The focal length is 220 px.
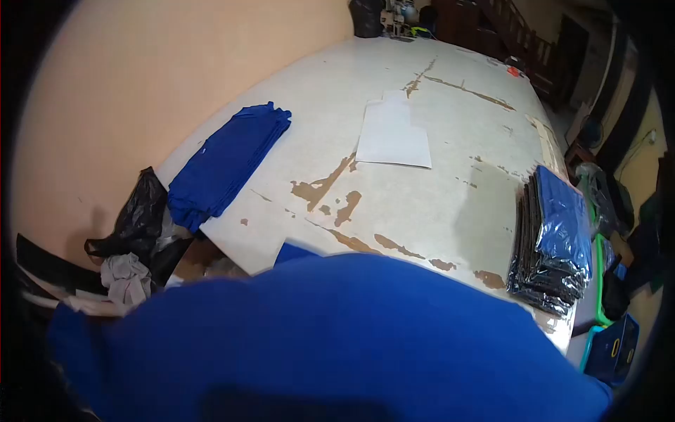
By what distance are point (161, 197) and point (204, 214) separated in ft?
1.641

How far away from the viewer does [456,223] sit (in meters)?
0.573

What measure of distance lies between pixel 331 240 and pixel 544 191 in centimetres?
66.0

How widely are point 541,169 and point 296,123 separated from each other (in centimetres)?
98.9

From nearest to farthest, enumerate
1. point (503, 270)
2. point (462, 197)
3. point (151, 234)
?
point (503, 270), point (462, 197), point (151, 234)

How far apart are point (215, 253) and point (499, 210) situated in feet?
3.831

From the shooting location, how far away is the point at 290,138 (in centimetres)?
83.9

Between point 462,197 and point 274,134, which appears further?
point 274,134

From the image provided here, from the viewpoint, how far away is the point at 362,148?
0.758m

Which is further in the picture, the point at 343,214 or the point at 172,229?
the point at 172,229

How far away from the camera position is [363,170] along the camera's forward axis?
27.75 inches

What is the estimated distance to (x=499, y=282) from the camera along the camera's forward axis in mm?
452

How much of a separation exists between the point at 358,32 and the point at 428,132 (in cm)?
186.9

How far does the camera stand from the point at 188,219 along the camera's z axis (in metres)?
0.626

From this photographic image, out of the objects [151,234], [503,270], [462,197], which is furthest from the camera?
[151,234]

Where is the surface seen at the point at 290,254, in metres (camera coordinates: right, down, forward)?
(-0.135, 0.123, 0.539)

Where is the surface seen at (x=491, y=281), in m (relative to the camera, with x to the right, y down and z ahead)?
(0.403, 0.201, 0.460)

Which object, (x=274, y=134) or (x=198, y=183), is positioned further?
(x=274, y=134)

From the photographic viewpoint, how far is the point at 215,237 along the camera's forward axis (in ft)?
1.962

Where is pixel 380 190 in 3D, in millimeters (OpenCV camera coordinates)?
(114, -52, 656)

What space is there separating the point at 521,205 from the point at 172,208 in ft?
4.026

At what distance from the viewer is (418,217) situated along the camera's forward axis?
0.595 meters

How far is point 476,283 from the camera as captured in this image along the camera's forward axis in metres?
0.464
